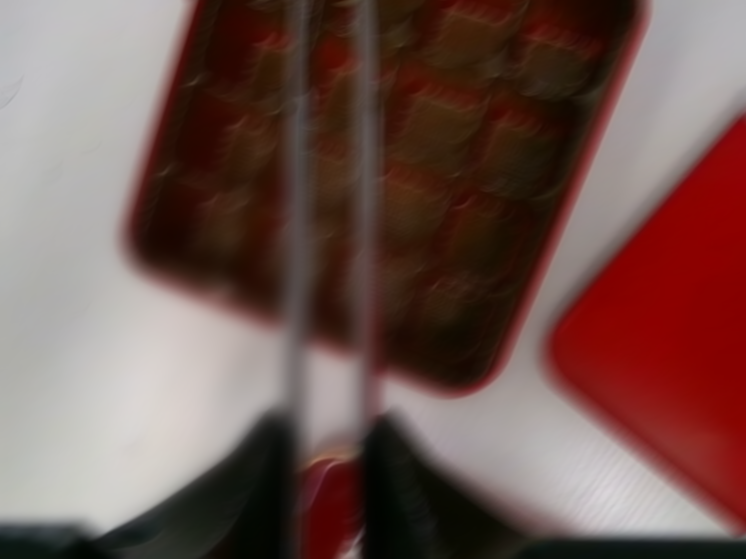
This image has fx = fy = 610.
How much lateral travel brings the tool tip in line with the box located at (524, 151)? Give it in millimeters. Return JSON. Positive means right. {"right_mm": 89}
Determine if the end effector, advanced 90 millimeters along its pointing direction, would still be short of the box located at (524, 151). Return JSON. {"answer": true}
